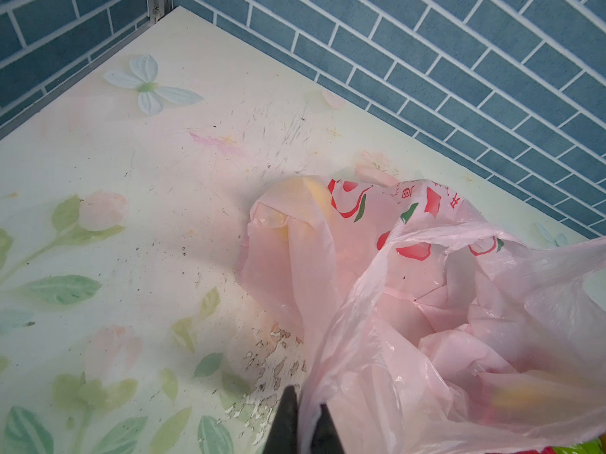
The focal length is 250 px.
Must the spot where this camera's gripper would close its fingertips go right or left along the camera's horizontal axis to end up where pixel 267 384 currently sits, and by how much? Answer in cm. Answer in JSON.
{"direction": "left", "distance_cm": 3.2}

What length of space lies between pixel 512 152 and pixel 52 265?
0.801m

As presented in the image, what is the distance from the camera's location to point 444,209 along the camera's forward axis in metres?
0.222

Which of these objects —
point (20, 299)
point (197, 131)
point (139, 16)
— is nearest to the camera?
point (20, 299)

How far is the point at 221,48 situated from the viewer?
0.479m

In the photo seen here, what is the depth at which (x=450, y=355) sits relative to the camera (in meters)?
0.262

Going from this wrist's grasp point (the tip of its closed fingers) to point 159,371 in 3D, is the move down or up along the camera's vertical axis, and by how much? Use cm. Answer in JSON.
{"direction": "down", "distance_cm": 5.7}

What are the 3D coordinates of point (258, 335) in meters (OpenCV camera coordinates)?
(-0.046, 0.104, 0.251)

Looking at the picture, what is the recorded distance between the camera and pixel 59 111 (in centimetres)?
30.0

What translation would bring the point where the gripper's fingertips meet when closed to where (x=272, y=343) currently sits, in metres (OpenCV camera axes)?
(-0.029, 0.054, 0.162)

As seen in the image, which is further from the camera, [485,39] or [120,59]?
[485,39]

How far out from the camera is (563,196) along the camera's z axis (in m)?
0.639

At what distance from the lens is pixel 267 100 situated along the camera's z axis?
1.486ft

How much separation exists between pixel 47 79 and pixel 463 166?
754 mm

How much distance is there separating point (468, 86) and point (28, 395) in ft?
2.359

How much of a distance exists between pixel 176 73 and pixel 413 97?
17.58 inches

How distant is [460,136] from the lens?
0.588 m

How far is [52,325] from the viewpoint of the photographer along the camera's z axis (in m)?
0.199

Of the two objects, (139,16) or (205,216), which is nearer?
(205,216)

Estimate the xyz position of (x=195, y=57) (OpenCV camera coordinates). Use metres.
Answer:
(-0.178, -0.260, 0.441)

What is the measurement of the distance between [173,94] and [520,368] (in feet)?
1.720

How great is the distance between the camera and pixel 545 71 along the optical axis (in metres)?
0.475

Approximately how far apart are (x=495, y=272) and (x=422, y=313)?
0.311ft

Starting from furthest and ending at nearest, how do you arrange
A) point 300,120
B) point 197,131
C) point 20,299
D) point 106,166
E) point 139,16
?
point 139,16, point 300,120, point 197,131, point 106,166, point 20,299

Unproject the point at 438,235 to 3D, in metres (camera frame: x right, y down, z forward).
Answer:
(0.108, 0.008, 0.206)

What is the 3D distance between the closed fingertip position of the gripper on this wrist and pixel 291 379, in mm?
173

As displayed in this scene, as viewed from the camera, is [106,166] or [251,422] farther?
[106,166]
